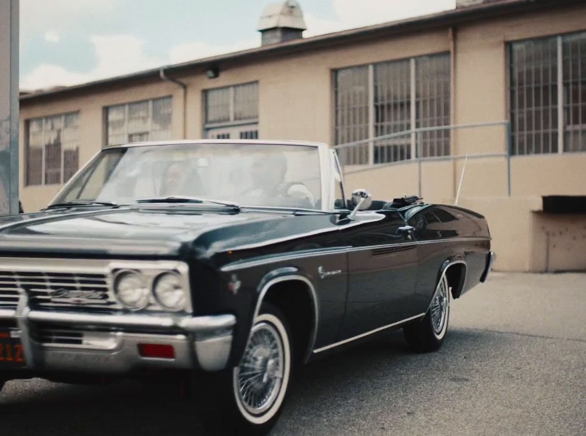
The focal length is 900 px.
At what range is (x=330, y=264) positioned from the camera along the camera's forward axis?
478 centimetres

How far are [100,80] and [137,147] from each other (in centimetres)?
1917

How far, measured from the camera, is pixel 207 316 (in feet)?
12.2

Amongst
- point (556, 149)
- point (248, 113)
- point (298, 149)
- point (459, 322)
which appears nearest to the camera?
point (298, 149)

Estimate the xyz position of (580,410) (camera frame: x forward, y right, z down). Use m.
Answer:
(5.02, 1.58, 1.06)

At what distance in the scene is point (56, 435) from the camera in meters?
4.40

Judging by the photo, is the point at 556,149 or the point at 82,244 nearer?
the point at 82,244

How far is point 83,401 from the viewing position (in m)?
5.19

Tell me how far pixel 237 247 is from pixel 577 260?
10.9 metres

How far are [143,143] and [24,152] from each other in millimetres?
23161

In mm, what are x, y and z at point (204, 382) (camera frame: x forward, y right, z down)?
(3992, -394, 730)

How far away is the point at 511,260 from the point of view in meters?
14.1

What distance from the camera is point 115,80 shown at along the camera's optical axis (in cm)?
2372

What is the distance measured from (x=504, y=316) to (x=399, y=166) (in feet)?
27.9

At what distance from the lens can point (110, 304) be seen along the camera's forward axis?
12.4 ft

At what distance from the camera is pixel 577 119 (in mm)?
15278

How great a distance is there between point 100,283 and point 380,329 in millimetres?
2282

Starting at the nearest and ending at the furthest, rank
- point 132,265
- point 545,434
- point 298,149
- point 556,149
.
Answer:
1. point 132,265
2. point 545,434
3. point 298,149
4. point 556,149

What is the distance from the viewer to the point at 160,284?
3734 millimetres

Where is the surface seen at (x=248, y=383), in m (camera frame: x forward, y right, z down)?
(4.25, -0.21, 0.78)

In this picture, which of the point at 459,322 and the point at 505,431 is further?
the point at 459,322

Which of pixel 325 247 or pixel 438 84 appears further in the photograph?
pixel 438 84

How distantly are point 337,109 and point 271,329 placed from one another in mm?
14984
